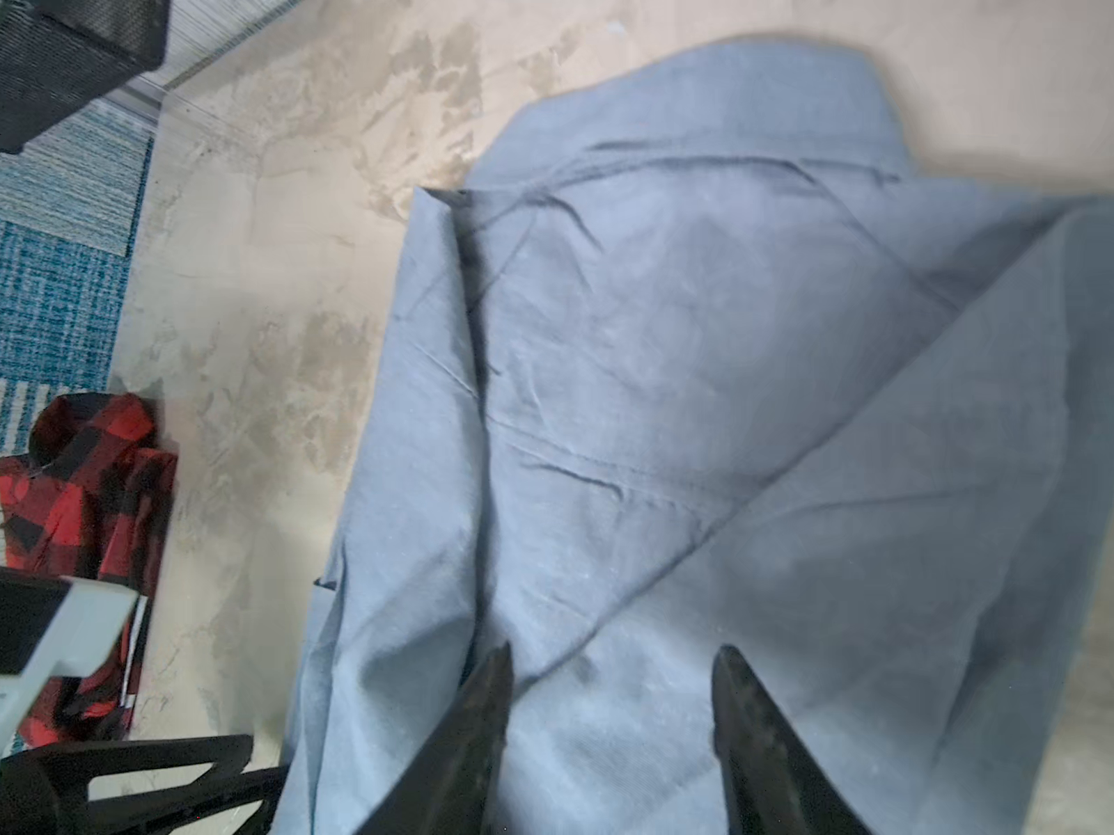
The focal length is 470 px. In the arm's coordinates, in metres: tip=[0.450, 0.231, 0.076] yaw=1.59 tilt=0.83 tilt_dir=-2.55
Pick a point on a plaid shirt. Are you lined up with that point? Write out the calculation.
Plaid shirt: at (87, 494)
Spot straight below the gripper: (690, 629)
Offset right in the image ≈ -0.431 m
Offset up in the image ≈ 0.045 m
Image right, in the arm's axes = (cos(yaw), sin(yaw)) = (cos(1.59), sin(1.59)) = (-0.019, 1.000)
Image up, in the arm's axes = (-sin(yaw), cos(yaw)) = (-1.000, -0.019)
Move = offset right · image right + offset up · image up = -0.431 · (-0.019, 1.000) + 0.045 · (-1.000, -0.019) = (-0.037, -0.432) m
Goal = tip + move = (0.450, 0.231) + (-0.037, -0.432) = (0.413, -0.201) m
Distance to move = √((-0.037)² + (-0.432)²) = 0.434 m
Lined up (within 0.02 m)? 0.434 ≥ 0.02, so no
